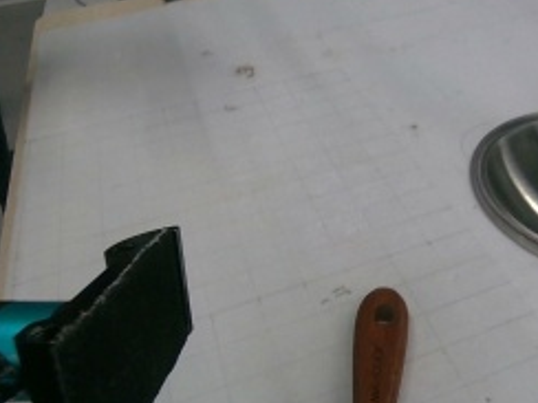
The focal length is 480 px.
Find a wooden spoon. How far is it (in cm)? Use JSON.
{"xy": [382, 322], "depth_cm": 20.8}
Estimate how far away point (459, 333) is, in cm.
21.8
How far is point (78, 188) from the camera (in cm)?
30.1
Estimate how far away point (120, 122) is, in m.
0.351
